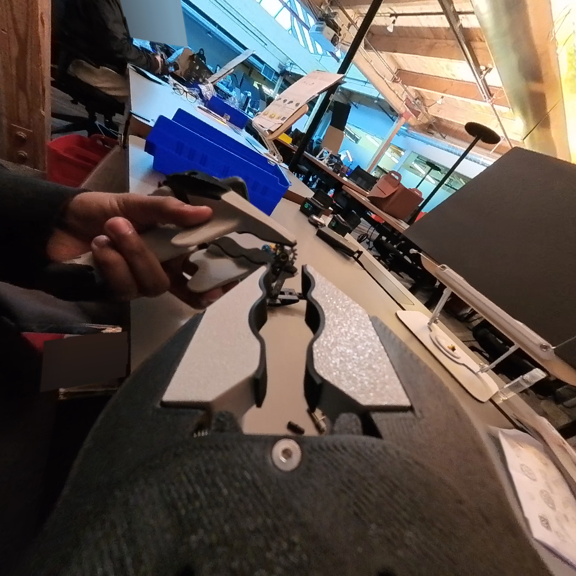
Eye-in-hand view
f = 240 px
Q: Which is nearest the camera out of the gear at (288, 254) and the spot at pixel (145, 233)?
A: the gear at (288, 254)
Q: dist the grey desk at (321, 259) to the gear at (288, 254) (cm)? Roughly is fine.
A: 45cm
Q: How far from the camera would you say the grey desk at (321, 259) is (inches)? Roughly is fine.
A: 23in
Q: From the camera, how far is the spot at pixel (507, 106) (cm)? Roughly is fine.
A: 407cm
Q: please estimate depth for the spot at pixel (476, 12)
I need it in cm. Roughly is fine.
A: 226cm
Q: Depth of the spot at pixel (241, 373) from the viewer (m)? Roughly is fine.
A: 0.07m
